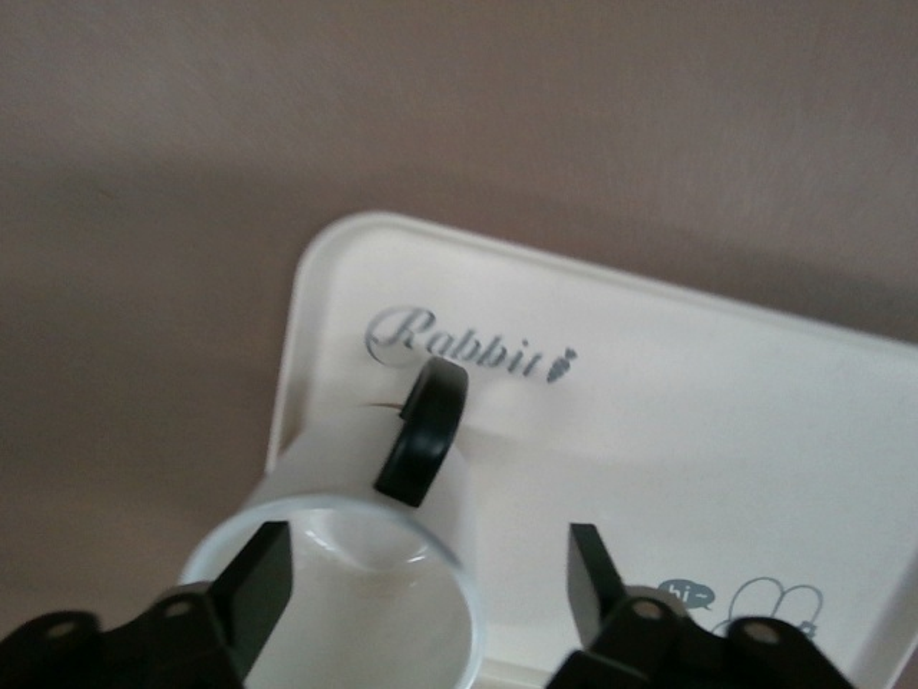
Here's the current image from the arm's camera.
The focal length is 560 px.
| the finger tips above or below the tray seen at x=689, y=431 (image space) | below |
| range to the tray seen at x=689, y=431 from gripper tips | 13 centimeters |
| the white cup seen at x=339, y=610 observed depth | 23 centimeters |
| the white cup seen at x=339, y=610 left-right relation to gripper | left |
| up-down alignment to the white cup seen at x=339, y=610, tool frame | down by 5 centimeters |
